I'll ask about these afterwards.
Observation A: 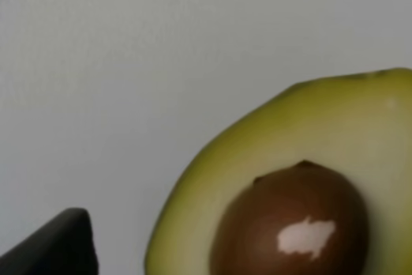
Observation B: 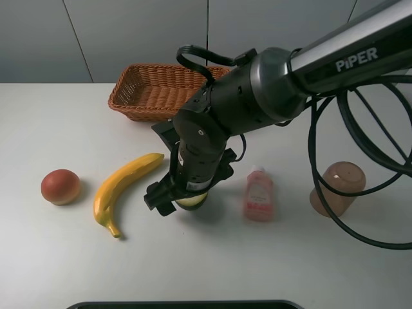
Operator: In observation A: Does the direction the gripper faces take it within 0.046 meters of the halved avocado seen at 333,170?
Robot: yep
